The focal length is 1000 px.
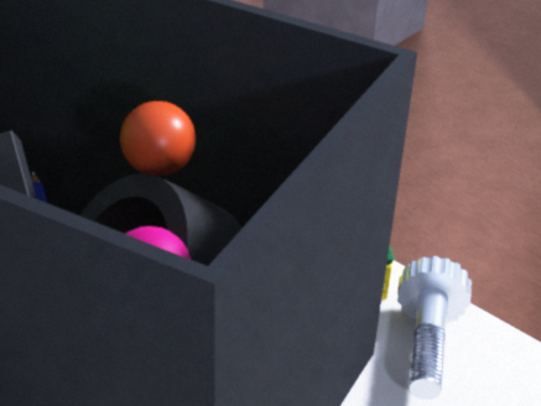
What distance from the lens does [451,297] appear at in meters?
0.647

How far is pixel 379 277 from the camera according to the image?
23.21 inches

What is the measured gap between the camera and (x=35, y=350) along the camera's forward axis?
452mm

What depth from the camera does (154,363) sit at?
41.2cm

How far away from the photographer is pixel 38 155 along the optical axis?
0.686 metres

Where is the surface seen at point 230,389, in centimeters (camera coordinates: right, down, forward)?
(-1.7, 7.8, 41.9)

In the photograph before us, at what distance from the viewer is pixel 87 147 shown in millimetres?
658

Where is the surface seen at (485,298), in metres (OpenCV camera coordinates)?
(0.387, 0.172, 1.794)

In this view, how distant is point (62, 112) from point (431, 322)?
0.891 ft

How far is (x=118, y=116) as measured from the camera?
0.628 metres

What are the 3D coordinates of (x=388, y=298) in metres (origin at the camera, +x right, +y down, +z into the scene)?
(0.081, 0.066, 0.684)

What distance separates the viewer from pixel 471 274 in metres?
1.845

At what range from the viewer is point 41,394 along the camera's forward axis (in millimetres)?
471
